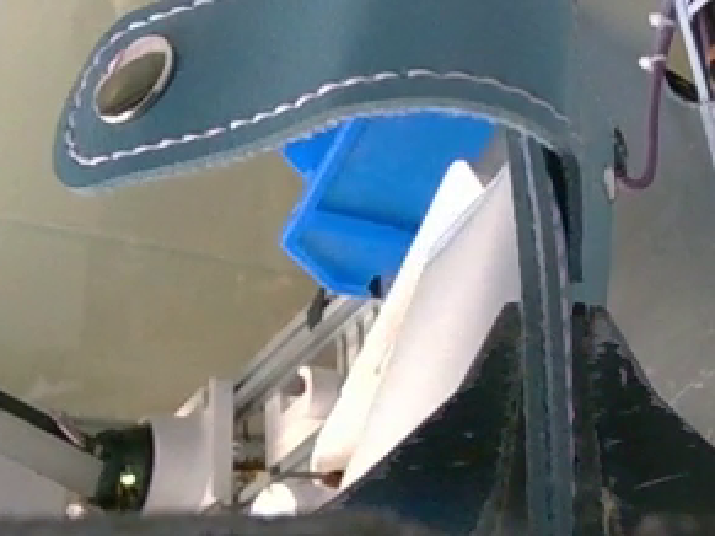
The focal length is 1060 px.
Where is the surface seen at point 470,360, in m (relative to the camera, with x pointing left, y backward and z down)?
(-0.071, -0.655, 0.056)

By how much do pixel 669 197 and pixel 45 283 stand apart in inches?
59.89

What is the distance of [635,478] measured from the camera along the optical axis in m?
0.082

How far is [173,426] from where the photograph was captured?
1.097 m

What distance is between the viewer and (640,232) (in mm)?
614

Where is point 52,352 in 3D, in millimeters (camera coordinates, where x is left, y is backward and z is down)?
(544, -2107, 151)

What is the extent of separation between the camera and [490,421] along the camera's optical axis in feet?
0.317

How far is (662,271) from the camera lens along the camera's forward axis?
1.932 ft

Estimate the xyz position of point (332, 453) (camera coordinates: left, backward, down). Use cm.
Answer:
(1.3, -79.0, 13.2)

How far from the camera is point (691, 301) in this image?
0.562 m

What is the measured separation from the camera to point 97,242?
187.2cm

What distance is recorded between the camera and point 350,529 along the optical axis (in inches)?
1.40

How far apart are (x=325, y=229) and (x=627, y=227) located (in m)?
0.253

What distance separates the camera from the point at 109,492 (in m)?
1.080
